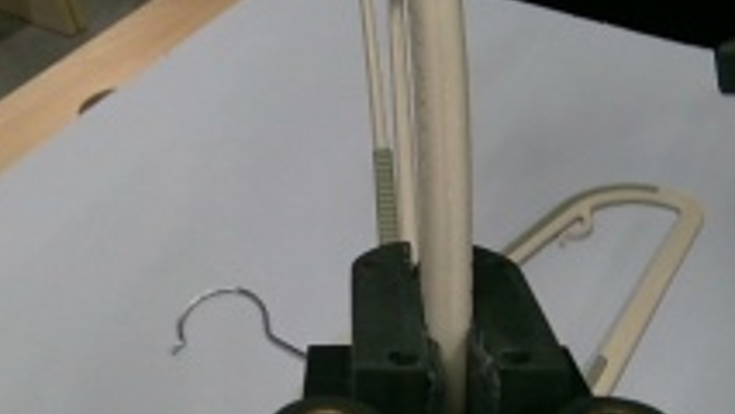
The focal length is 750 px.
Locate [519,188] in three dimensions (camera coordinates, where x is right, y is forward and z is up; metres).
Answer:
(0.092, 0.458, 0.011)

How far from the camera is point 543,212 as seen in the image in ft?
1.455

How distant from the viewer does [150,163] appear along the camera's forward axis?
0.486 metres

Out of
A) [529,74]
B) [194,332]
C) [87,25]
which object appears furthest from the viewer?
[87,25]

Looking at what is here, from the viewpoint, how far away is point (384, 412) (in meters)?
0.079

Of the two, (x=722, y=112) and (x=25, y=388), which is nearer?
(x=25, y=388)

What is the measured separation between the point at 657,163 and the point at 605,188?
1.68 inches

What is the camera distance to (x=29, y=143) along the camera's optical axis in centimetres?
53.7

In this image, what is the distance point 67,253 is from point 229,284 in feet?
0.335

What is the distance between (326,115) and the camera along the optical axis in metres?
0.515

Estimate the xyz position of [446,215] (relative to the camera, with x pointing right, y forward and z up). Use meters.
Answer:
(0.009, 0.087, -0.001)

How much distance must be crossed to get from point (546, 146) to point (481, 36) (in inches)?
5.25

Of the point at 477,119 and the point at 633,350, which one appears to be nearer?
the point at 633,350

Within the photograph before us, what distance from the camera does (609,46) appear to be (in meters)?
0.562

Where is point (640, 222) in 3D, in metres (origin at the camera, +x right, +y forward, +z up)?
(0.156, 0.434, -0.009)

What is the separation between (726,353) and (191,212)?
30.5cm

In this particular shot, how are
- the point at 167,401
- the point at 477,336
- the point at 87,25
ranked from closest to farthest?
the point at 477,336
the point at 167,401
the point at 87,25

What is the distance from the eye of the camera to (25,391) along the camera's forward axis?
36.5 centimetres

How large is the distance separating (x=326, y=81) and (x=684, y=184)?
250 mm

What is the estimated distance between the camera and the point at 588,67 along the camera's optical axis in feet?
1.786

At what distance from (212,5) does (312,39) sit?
0.133 meters

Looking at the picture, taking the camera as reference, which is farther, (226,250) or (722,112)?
(722,112)

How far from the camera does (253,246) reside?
43.2 cm
